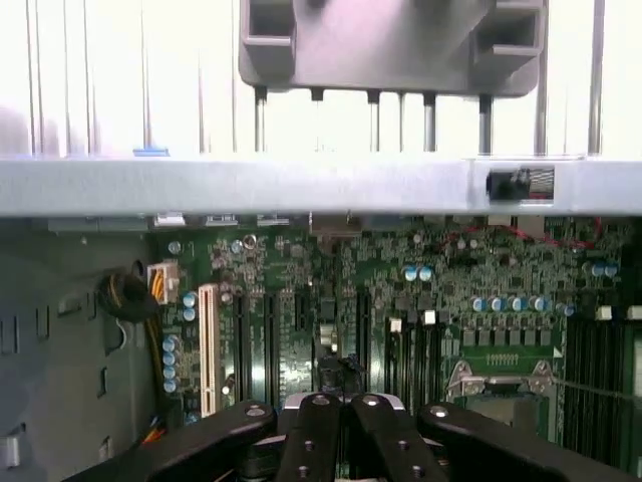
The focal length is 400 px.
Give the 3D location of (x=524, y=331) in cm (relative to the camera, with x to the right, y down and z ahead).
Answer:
(13.8, 5.8, 26.5)

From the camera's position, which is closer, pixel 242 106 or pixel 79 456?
pixel 79 456

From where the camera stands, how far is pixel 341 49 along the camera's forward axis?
0.270m

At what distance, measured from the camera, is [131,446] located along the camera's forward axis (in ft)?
0.731

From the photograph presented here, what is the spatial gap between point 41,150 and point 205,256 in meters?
0.140

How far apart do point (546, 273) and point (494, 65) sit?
14.2cm

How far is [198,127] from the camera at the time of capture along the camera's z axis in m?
0.275

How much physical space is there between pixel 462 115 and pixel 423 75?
40 millimetres

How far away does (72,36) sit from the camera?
26.9 centimetres

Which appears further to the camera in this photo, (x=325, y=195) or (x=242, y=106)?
(x=242, y=106)

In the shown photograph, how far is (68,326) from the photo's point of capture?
0.180 metres

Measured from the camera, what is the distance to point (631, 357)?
10.48 inches

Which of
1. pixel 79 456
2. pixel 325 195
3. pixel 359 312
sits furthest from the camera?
pixel 359 312

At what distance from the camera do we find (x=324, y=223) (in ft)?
0.516

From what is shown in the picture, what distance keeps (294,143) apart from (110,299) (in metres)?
0.154

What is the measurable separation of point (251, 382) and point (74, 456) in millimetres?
108

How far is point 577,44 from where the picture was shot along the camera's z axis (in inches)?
10.94

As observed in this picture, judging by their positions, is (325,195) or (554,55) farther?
(554,55)

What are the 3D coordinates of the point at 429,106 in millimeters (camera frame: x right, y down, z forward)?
(78, -98, 279)

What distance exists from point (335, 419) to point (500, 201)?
7.6cm

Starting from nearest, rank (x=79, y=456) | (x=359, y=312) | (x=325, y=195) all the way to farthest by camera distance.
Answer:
(x=325, y=195)
(x=79, y=456)
(x=359, y=312)

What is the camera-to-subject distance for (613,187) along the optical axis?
113 mm

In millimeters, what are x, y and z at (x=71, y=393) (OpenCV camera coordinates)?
(-116, 69, 182)
